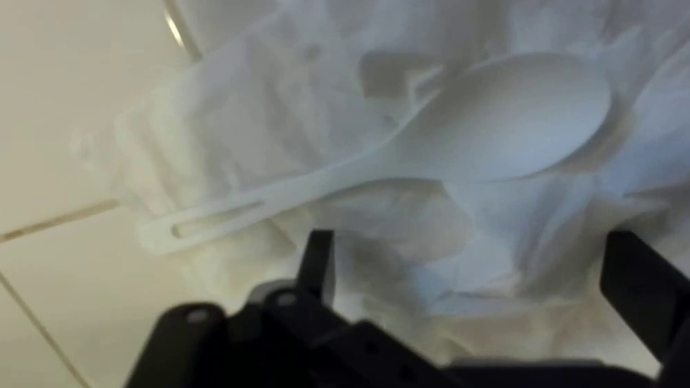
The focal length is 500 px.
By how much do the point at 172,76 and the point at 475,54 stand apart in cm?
8.7

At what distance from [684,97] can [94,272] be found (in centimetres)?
19.8

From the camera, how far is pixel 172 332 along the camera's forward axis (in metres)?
0.105

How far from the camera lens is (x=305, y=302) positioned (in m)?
0.115

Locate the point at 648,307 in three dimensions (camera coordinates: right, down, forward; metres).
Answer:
(0.081, 0.030, 0.130)

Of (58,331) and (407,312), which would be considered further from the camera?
(58,331)

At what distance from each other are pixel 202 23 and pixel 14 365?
0.168m

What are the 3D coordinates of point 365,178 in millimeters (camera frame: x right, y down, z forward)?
(6, -5, 154)

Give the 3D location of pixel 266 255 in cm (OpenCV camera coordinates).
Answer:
(-2.6, 2.1, 17.3)

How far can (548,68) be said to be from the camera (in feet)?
0.429

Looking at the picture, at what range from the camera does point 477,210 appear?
0.510ft

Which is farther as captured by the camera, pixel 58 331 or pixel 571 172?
pixel 58 331

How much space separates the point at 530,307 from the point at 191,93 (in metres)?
0.130

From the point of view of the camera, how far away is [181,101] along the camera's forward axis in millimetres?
153

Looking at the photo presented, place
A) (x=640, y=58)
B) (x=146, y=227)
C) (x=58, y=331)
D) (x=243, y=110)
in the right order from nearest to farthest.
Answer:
(x=640, y=58), (x=243, y=110), (x=146, y=227), (x=58, y=331)

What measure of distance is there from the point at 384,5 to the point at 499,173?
5.8 centimetres

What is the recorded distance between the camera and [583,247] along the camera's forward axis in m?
0.155

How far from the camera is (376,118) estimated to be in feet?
0.479

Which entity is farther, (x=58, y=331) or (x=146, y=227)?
(x=58, y=331)

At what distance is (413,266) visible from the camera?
6.62 inches

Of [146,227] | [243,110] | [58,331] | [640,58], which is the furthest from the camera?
[58,331]

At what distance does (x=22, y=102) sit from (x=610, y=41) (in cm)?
17.0

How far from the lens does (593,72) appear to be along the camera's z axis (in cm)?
12.9
